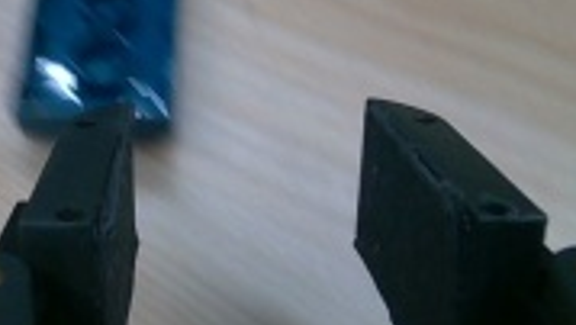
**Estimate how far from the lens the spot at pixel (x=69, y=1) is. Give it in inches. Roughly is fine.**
I'd say 6 inches.

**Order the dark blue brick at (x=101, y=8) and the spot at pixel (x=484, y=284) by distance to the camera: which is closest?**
That would be the spot at pixel (x=484, y=284).

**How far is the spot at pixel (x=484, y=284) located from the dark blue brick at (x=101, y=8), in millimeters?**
106 millimeters or so.

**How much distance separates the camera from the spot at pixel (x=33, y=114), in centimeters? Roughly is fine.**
I'd estimate 13 centimeters.

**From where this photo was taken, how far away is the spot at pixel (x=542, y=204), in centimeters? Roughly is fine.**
15 centimeters.

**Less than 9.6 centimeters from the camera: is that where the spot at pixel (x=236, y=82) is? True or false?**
False.

